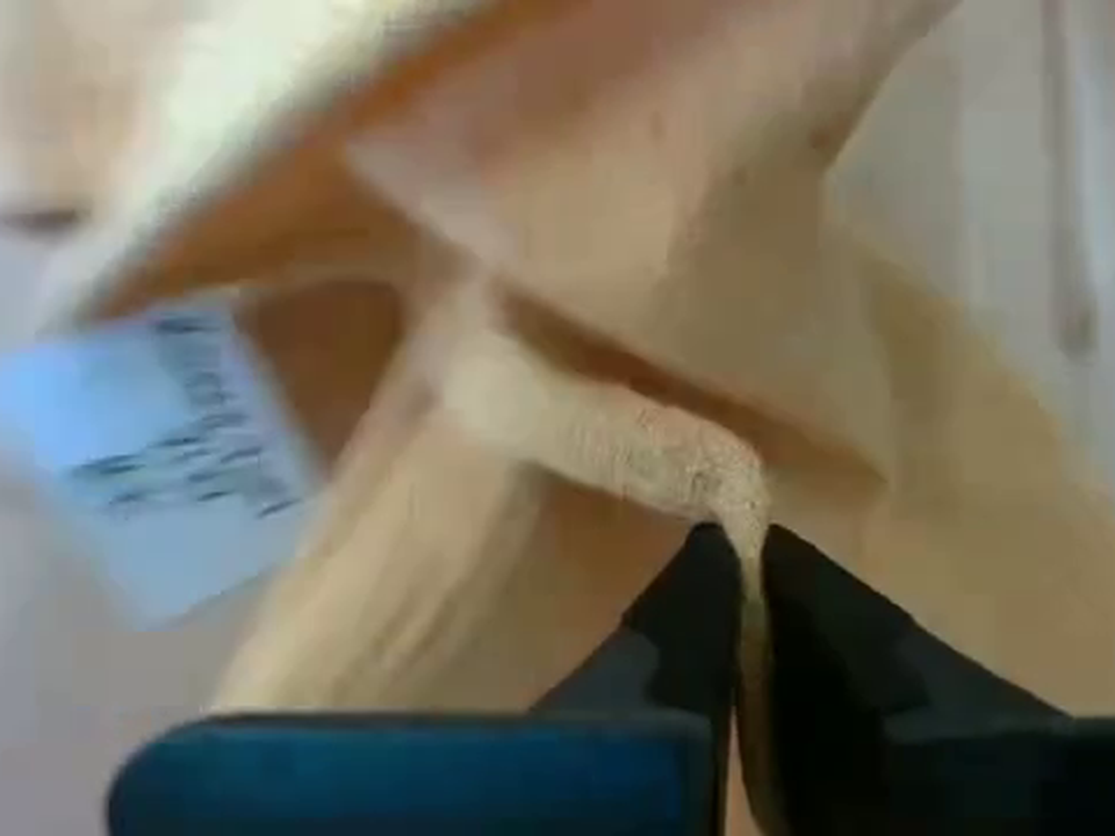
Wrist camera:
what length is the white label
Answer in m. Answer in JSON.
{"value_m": 0.063}
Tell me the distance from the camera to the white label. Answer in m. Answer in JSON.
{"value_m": 0.150}
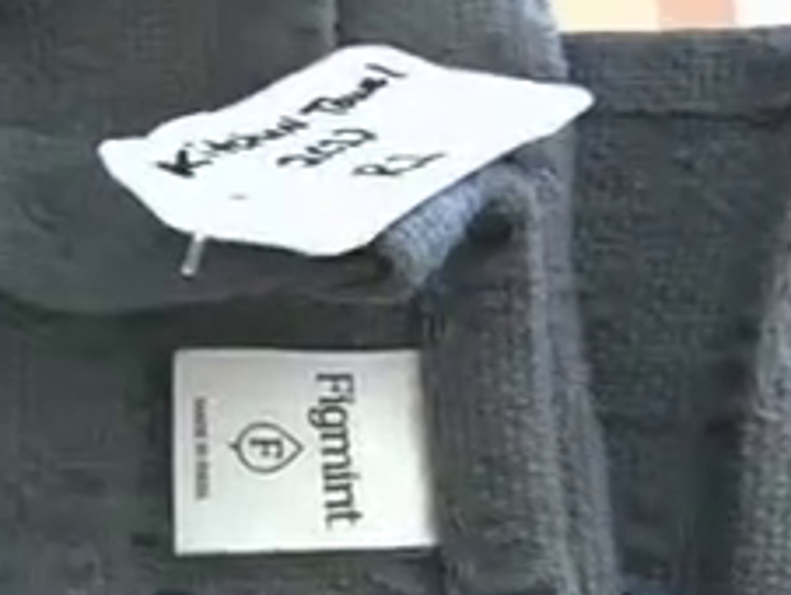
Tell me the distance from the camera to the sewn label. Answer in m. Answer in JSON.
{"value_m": 0.153}
